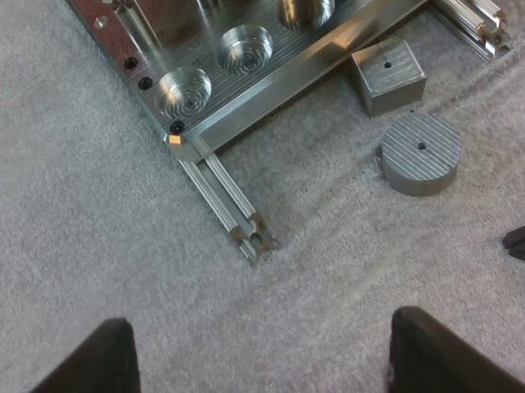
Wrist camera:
1. will need to grip the round disc located at (421, 154), how wide is it
Report lengths in inches.
2.0 in
2. How wide do my fingers need to spread to hold the square block located at (387, 76)? Report lengths in inches.
1.7 in
3. Which one is farther, camera-wise: the round disc located at (421, 154) or the white mat located at (41, 226)?
the white mat
4. Calculate the distance from the square block located at (387, 76) to the white mat located at (41, 226). Report lengths in inches.
11.1 in
